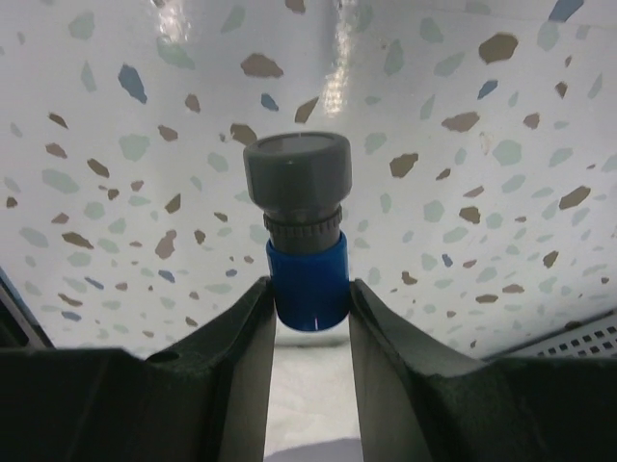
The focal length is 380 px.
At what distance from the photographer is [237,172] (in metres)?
0.232

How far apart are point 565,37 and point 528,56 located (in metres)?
0.018

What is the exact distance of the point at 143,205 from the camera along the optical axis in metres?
0.245

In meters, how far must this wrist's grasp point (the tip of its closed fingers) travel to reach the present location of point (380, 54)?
0.121

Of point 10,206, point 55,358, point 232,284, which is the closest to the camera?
point 55,358

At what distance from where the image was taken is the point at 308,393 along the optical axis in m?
0.372

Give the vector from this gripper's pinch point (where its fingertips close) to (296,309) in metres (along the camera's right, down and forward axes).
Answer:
(-0.005, 0.006, -0.022)

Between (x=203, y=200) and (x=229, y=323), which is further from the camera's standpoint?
(x=203, y=200)

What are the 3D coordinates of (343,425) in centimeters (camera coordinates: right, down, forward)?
(3.1, 21.1, 42.0)

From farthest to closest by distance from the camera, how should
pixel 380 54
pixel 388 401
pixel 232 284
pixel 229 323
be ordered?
1. pixel 232 284
2. pixel 380 54
3. pixel 229 323
4. pixel 388 401

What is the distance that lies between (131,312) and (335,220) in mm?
267

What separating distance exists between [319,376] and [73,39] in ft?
1.021

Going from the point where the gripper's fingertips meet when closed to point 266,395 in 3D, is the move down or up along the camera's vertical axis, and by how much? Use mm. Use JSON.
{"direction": "down", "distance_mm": 33}

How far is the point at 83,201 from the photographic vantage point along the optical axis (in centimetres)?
24.0

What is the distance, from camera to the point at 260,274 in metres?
0.296

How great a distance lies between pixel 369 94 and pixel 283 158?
11.9 cm

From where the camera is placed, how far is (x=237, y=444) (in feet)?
0.256

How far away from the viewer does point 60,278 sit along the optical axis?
0.288 m

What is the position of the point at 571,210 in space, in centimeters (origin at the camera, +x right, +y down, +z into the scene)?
(18.1, -1.9, 26.6)

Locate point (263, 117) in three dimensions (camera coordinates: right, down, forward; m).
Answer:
(-0.029, -0.066, 0.209)

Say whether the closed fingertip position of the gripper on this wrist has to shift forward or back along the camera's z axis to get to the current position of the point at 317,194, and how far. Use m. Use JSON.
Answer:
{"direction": "back", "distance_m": 0.039}

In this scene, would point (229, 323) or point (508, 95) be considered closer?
point (229, 323)

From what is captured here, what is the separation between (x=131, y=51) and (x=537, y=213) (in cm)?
27.1

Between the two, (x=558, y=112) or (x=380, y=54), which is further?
(x=558, y=112)

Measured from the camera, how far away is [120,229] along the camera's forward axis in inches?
10.14

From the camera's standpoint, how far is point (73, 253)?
0.886ft

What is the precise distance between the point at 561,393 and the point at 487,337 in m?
0.385
